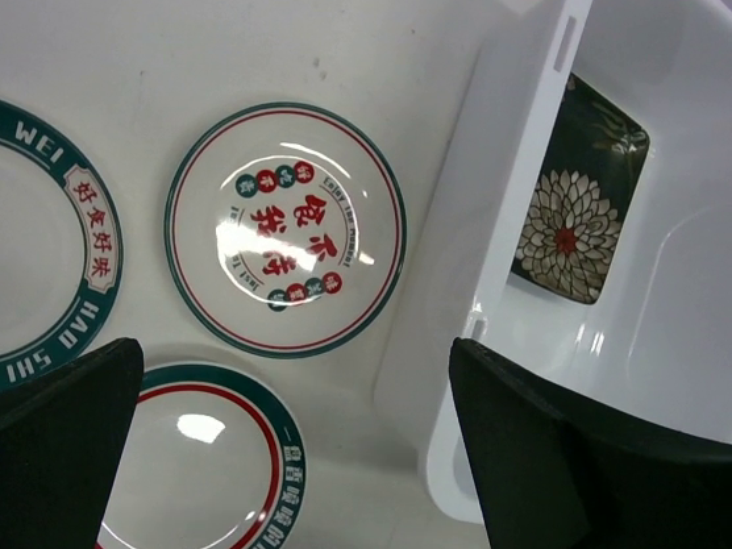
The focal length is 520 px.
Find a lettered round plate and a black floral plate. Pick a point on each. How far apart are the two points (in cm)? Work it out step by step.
Lettered round plate: at (286, 233), depth ≈ 41.5 cm
Black floral plate: at (595, 154), depth ≈ 49.5 cm
Offset across the image ≈ 30.8 cm
Depth offset = 49.5 - 41.5 = 8.0 cm
Straight-line distance = √(offset across the image² + depth offset²) = √(30.8² + 8.0²) = 31.8 cm
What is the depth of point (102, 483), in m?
0.123
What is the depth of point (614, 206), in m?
0.508
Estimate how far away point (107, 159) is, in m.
0.364
